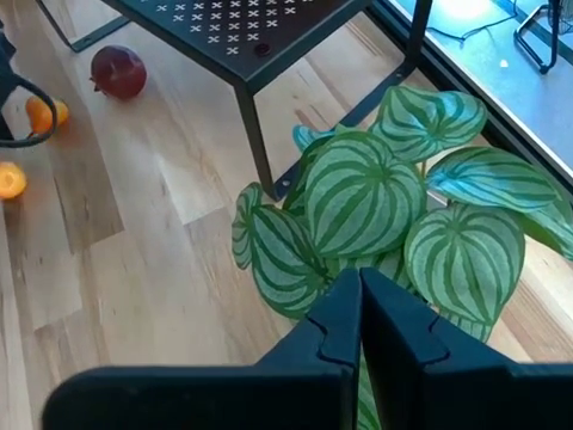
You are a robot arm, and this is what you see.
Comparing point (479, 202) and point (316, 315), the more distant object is point (479, 202).
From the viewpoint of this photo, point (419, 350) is 6.0 centimetres away.
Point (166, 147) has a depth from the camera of 37.5 centimetres.
